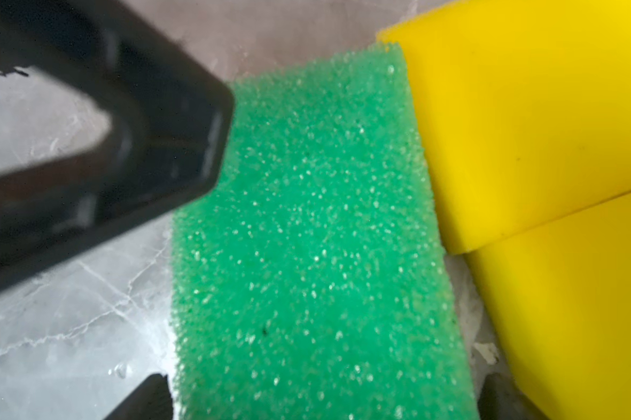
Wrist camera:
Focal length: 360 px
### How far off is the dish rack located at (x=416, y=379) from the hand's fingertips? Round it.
Not in this picture

